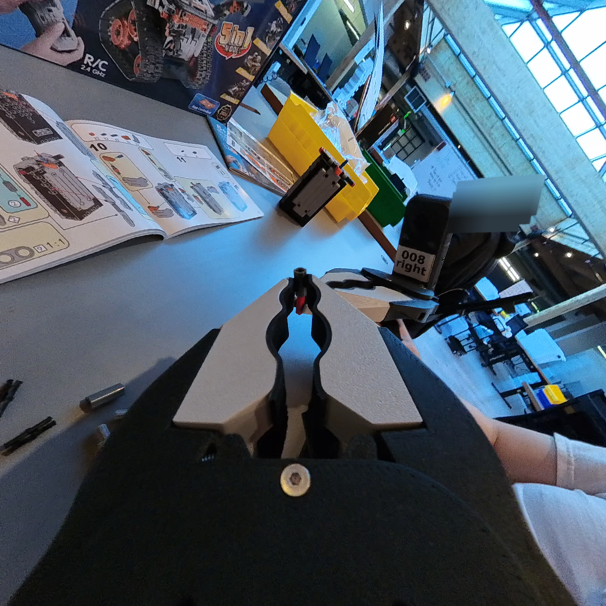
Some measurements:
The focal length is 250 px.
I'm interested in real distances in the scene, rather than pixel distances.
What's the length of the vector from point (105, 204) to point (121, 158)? The direct distance between point (105, 204) and point (121, 158) works out to 3.3 inches.
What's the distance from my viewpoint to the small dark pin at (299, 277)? The small dark pin at (299, 277) sits 5.4 inches from the camera.
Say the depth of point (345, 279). From where the picture was taken, point (345, 279) is about 8.1 inches away.
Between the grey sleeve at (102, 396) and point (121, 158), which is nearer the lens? Measured from the camera, the closer of point (121, 158) and the grey sleeve at (102, 396) is the grey sleeve at (102, 396).
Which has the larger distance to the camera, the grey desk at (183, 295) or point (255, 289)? From the camera's viewpoint, the farther of the grey desk at (183, 295) and point (255, 289) is point (255, 289).
